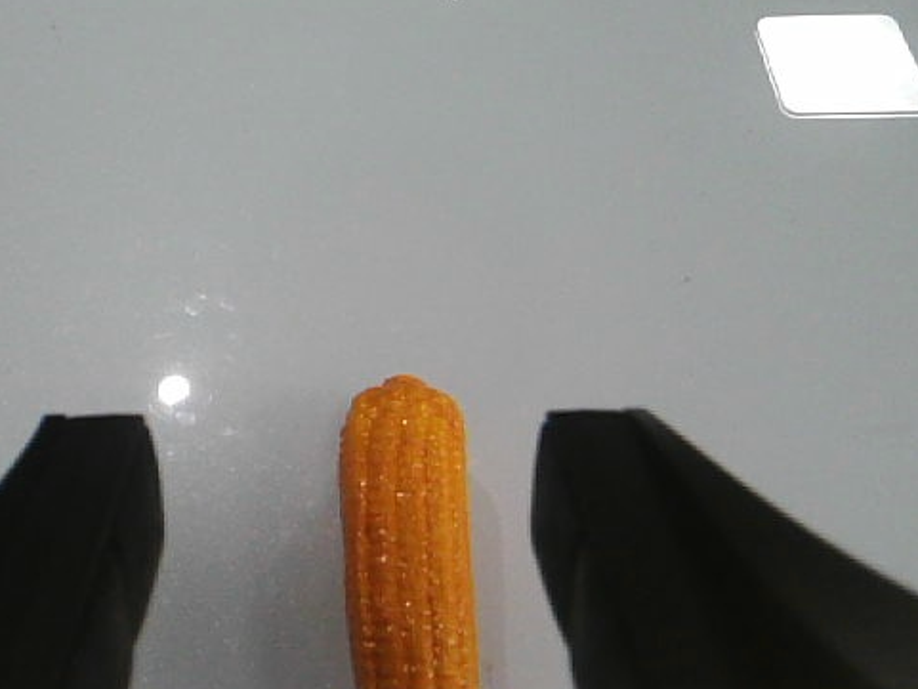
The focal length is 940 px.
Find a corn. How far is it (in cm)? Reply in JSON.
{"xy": [403, 495], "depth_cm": 31.6}
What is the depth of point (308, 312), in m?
0.422
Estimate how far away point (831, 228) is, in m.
0.428
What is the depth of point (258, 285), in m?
0.433
